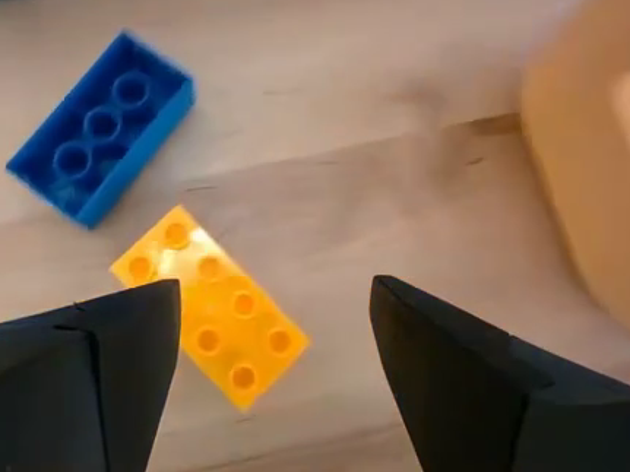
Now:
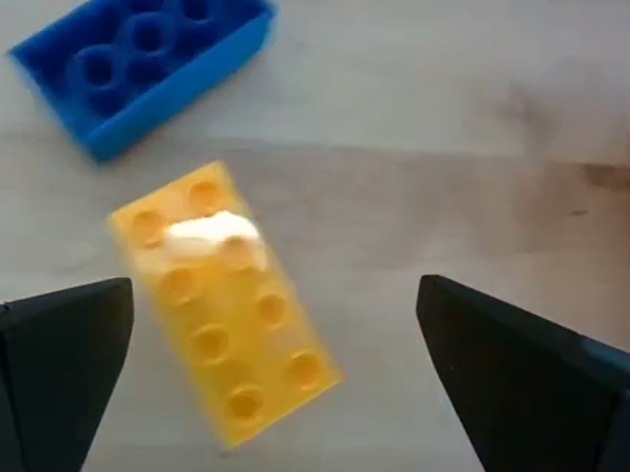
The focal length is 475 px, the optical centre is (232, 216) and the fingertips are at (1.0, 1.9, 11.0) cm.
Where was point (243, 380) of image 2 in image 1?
[237, 360]
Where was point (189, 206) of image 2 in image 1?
[167, 245]
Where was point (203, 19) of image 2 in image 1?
[142, 99]
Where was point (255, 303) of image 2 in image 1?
[231, 303]
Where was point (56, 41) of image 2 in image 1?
[37, 148]
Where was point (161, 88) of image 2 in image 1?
[124, 160]
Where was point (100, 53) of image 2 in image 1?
[71, 148]
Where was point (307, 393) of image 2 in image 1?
[287, 358]
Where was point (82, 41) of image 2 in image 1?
[56, 143]
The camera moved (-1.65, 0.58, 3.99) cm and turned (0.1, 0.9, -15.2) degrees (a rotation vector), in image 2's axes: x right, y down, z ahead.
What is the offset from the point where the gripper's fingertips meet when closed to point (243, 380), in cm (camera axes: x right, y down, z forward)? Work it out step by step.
Same point in image 1: (237, 360)
Lens distortion: small
With the camera's turn undone = (237, 360) rotated by (-0.1, -0.9, 15.2) degrees = (192, 356)
Shift in x = 192 − 243 = -51 px
Pixels from centre = 192 − 232 = -40 px
Depth = (focal length × move right − pixels from centre × move ahead) ÷ shift = (475 × (-1.65) − (-40) × 3.99) ÷ (-51) = (-783.75 − (-159.6)) ÷ (-51) = -624.15 ÷ (-51) = 12.2 cm
Right of the camera = (x − centre x) × depth ÷ focal length = (243 − 232) × 12.2 ÷ 475 = 0.3 cm
Down from the camera = (y − centre y) × depth ÷ focal length = (380 − 216) × 12.2 ÷ 475 = 4.2 cm
Offset = (right, down, depth) − fingertips = (0.3, 4.2, 12.2) − (1.0, 1.9, 11.0) = (-0.7, 2.3, 1.2) cm
If I closed now, would that point be between the fingertips? no
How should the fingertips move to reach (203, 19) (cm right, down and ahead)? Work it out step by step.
Same point in image 1: (142, 99)
Lens distortion: small
With the camera's turn undone = (142, 99) rotated by (-0.1, -0.9, 15.2) degrees = (168, 79)
Shift in y = 79 − 19 = 60 px
Pixels from centre = 79 − 216 = -137 px
Depth = (focal length × move down − pixels from centre × move ahead) ÷ shift = (475 × 0.58 − (-137) × 3.99) ÷ 60 = (275.5 − (-546.63)) ÷ 60 = 822.13 ÷ 60 = 13.7 cm
Right of the camera = (x − centre x) × depth ÷ focal length = (203 − 232) × 13.7 ÷ 475 = -0.8 cm
Down from the camera = (y − centre y) × depth ÷ focal length = (19 − 216) × 13.7 ÷ 475 = -5.7 cm
Offset = (right, down, depth) − fingertips = (-0.8, -5.7, 13.7) − (1.0, 1.9, 11.0) = (-1.8, -7.6, 2.7) cm
If I closed now, would that point be between the fingertips? no
